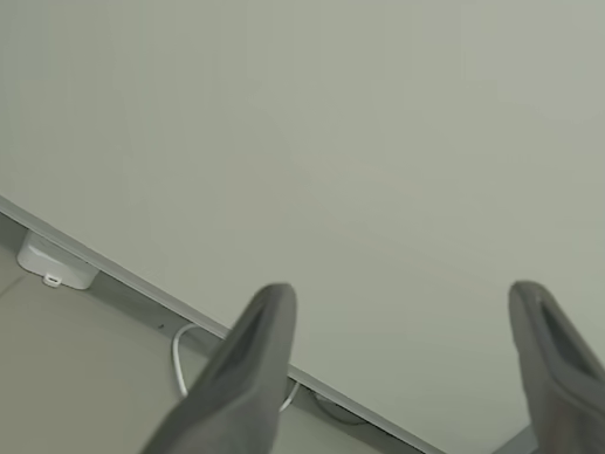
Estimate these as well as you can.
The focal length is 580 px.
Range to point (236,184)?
That's 72.5 cm.
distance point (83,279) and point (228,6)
~42.0 cm
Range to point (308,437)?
Close to 87.3 cm.
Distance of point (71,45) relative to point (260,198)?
Best guess: 25.4 cm.
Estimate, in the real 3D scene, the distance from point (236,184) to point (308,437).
Best guess: 40.8 cm.
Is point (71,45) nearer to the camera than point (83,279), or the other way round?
Point (71,45) is nearer the lens.
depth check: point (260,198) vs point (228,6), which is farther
Point (260,198) is further away.
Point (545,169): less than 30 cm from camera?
no
